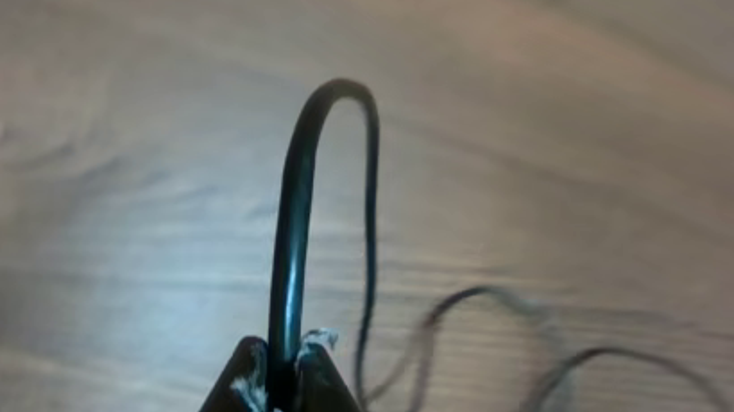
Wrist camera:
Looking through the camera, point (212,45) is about 0.385 meters away.
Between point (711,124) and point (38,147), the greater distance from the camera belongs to point (711,124).
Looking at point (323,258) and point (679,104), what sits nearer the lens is point (323,258).
